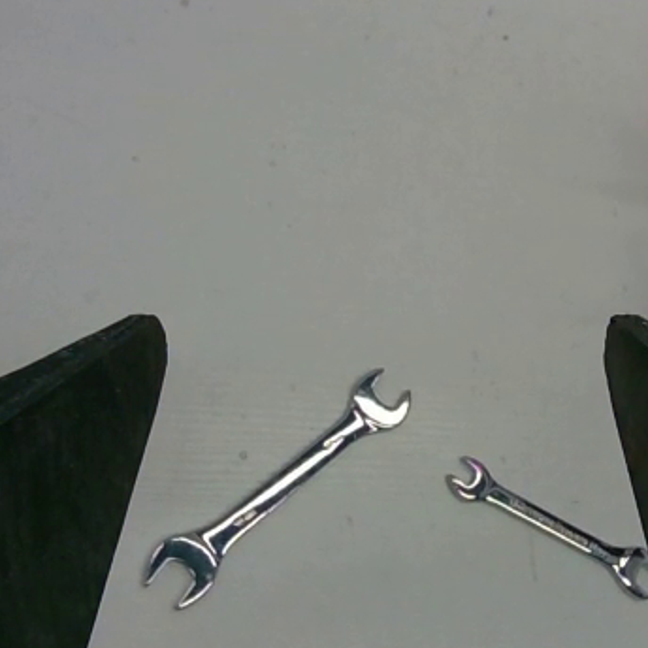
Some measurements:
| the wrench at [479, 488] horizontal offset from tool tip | Right by 46 millimetres |
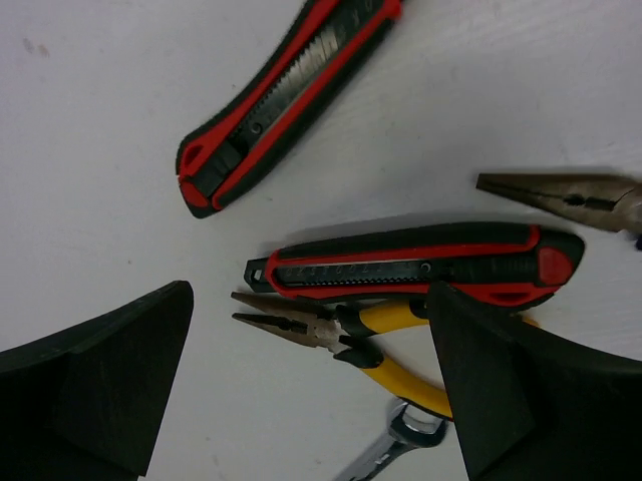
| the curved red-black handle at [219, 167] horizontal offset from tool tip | Left by 45 millimetres |
